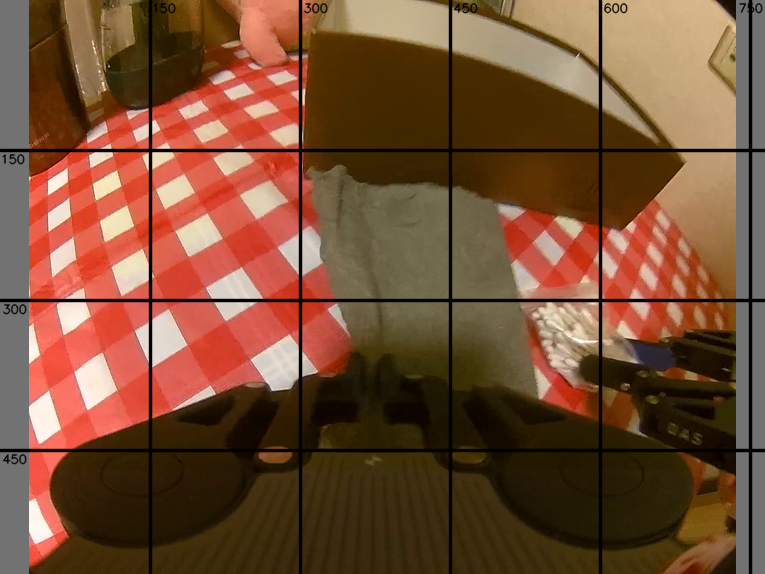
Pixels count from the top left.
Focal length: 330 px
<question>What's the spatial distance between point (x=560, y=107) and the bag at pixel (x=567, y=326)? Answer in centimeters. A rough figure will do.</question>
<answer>15 cm</answer>
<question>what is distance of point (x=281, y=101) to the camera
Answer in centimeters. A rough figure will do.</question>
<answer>Roughly 29 cm from the viewpoint.</answer>
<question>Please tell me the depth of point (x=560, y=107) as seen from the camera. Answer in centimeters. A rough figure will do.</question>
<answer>Depth: 17 cm.</answer>
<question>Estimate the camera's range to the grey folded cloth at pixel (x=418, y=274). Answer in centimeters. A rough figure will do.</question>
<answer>I'd say 21 cm.</answer>
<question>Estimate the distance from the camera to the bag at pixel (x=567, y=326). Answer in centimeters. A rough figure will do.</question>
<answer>Around 18 cm.</answer>
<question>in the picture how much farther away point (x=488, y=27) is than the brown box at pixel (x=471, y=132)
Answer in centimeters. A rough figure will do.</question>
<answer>10 cm, approximately.</answer>
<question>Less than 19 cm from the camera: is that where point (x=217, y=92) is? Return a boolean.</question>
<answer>false</answer>
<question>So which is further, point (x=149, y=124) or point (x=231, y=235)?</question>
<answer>Point (x=149, y=124) is the more distant one.</answer>
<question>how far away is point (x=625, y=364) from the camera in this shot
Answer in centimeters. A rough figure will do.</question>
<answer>Somewhere near 15 cm.</answer>
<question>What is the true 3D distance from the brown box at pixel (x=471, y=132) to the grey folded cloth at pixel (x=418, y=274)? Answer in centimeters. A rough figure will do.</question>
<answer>roughly 10 cm</answer>
